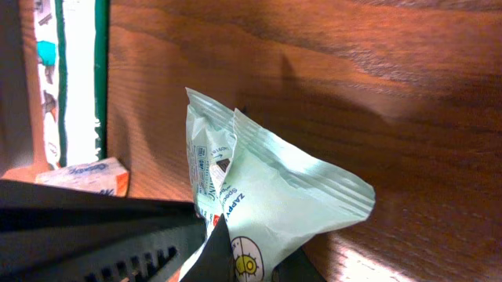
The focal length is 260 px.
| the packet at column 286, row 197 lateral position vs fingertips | 1.1 centimeters to the right |
